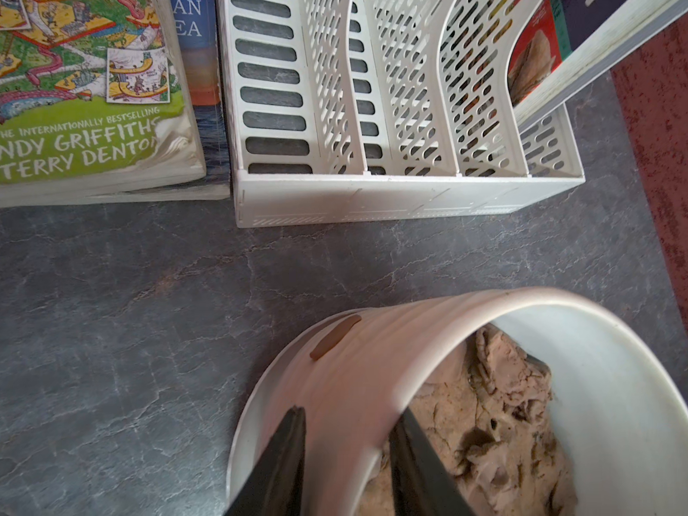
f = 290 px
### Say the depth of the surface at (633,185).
The surface at (633,185) sits about 48.2 cm away.

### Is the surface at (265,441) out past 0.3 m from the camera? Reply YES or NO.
NO

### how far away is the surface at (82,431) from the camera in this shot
The camera is 19.0 cm from the surface at (82,431).

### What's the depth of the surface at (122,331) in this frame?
Maybe 20.7 cm.

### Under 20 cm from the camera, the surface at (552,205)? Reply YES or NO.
NO

